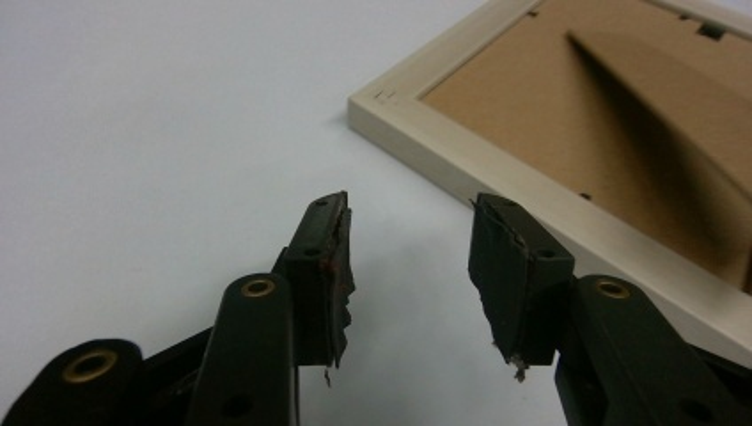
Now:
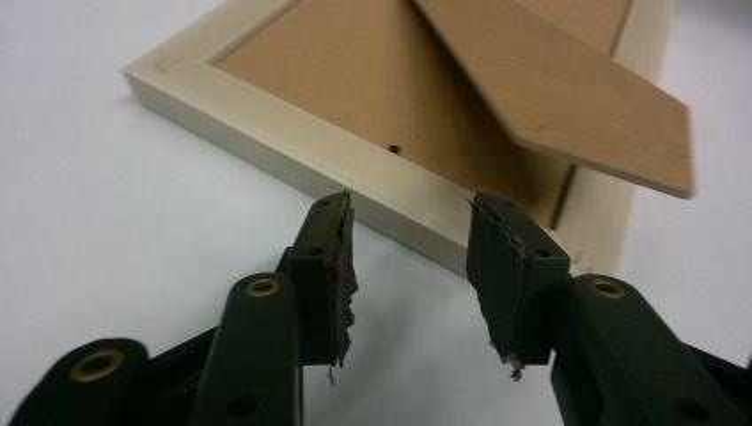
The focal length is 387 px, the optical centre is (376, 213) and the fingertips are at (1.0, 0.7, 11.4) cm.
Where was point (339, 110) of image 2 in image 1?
[532, 154]
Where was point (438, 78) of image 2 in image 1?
[616, 135]
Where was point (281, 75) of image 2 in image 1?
[476, 116]
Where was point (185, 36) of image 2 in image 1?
[395, 73]
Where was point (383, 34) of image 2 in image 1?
[562, 88]
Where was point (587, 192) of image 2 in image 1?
out of view
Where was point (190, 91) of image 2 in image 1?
[405, 122]
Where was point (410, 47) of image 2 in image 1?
[588, 102]
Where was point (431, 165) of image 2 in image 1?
[621, 216]
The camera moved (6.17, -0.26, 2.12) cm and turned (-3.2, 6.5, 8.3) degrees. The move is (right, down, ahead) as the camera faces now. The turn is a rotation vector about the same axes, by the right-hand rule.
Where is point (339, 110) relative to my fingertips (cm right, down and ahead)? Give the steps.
Match in image 1: (532, 154)
Lens distortion: small
Without the rotation = (532, 154) rotated by (3.2, -6.5, -8.3) degrees = (473, 116)
Parallax in x = 473 - 339 = 134 px
Pixels from centre = 473 - 376 = 97 px
Depth = (focal length × move right - pixels from centre × move ahead) / parallax = (387 × 6.17 - 97 × 2.12) / 134 = (2387.79 - 205.64) / 134 = 2182.15 / 134 = 16.3 cm
Right of the camera = (x - centre x) × depth / focal length = (339 - 376) × 16.3 / 387 = -1.6 cm
Down from the camera = (y - centre y) × depth / focal length = (110 - 213) × 16.3 / 387 = -4.3 cm
From the fingertips = (right, down, depth) - fingertips = (-1.6, -4.3, 16.3) - (1.0, 0.7, 11.4) = (-2.6, -5.0, 4.9) cm
If I closed now, would that point be between the fingertips? no
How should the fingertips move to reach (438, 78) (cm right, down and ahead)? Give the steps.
Match in image 1: (616, 135)
Lens distortion: small
Without the rotation = (616, 135) rotated by (3.2, -6.5, -8.3) degrees = (548, 88)
Parallax in x = 548 - 438 = 110 px
Pixels from centre = 548 - 376 = 172 px
Depth = (focal length × move right - pixels from centre × move ahead) / parallax = (387 × 6.17 - 172 × 2.12) / 110 = (2387.79 - 364.64) / 110 = 2023.15 / 110 = 18.4 cm
Right of the camera = (x - centre x) × depth / focal length = (438 - 376) × 18.4 / 387 = 2.9 cm
Down from the camera = (y - centre y) × depth / focal length = (78 - 213) × 18.4 / 387 = -6.4 cm
From the fingertips = (right, down, depth) - fingertips = (2.9, -6.4, 18.4) - (1.0, 0.7, 11.4) = (1.9, -7.1, 7.0) cm
If I closed now, would that point be between the fingertips? no
